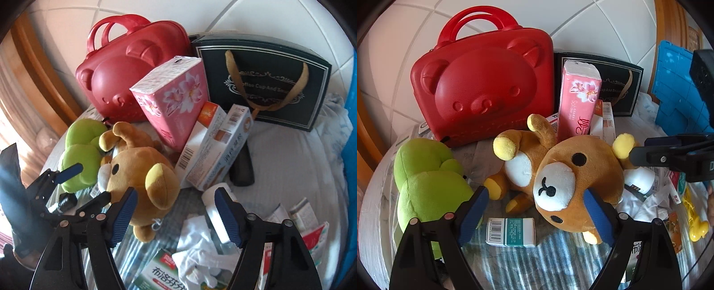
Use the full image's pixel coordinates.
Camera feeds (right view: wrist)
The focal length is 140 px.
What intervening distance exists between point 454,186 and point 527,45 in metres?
0.238

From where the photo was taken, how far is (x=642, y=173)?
6.91 inches

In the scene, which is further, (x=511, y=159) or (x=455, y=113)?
(x=455, y=113)

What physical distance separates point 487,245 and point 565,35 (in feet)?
2.026

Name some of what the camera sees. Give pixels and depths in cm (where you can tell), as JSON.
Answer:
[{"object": "yellow duck clip", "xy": [693, 221]}, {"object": "green plush toy", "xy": [428, 184], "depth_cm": 11.7}, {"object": "red bear-shaped case", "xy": [482, 89], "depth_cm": 20.0}, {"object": "blue crate", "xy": [678, 89]}, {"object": "brown plush bear", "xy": [564, 176], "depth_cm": 11.7}]

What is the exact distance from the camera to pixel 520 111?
0.266m

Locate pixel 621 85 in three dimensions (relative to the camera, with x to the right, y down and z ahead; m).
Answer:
(0.239, -0.180, 0.288)

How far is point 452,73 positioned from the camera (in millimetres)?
167

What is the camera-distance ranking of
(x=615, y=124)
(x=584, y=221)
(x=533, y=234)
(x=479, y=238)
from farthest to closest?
(x=615, y=124) > (x=479, y=238) > (x=533, y=234) > (x=584, y=221)

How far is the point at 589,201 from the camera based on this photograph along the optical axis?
9.8 cm

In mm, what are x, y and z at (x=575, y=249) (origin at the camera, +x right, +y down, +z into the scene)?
(55, 133, 146)

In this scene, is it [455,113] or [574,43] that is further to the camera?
[574,43]

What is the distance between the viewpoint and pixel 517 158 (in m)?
0.168

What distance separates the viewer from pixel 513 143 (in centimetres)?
15.2

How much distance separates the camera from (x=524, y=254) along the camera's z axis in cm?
14.6

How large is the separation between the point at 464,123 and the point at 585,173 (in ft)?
0.748

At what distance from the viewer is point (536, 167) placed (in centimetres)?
16.3

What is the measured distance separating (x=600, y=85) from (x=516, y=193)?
7.79 inches
